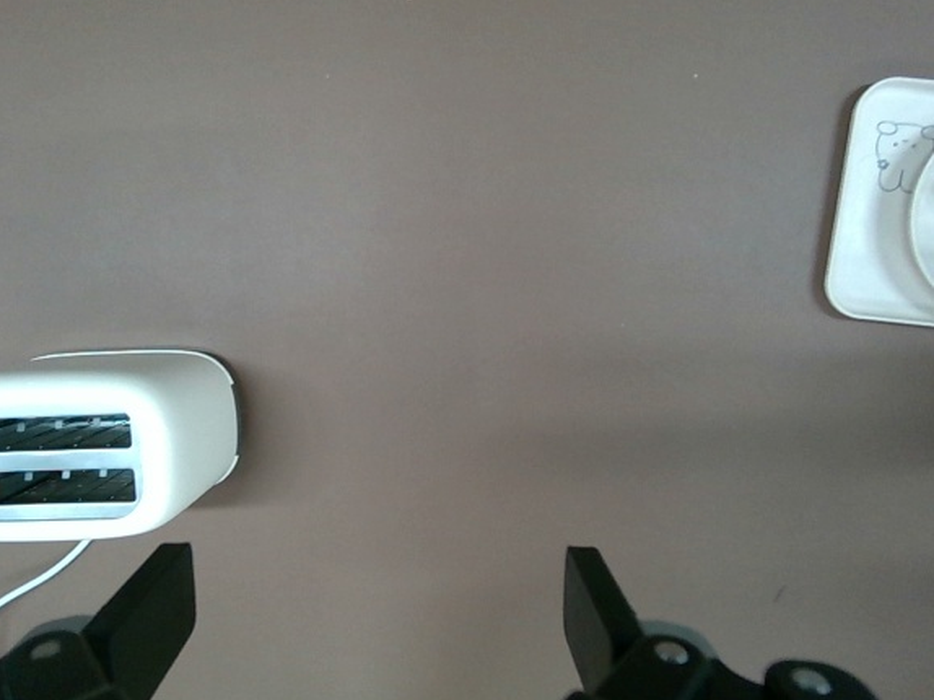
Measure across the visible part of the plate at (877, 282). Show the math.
Real size ≈ 22.1 cm
Edges: (879, 82), (879, 319)
Apparent size = 319 - 82 = 237 px
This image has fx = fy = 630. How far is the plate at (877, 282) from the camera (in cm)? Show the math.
Depth = focal length × real size / apparent size = 630 × 22.1 / 237 = 58.7 cm
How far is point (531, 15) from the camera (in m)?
0.59
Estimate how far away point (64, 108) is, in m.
0.60
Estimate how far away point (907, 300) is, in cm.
59.3
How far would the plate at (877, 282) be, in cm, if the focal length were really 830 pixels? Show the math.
Depth = focal length × real size / apparent size = 830 × 22.1 / 237 = 77.4 cm
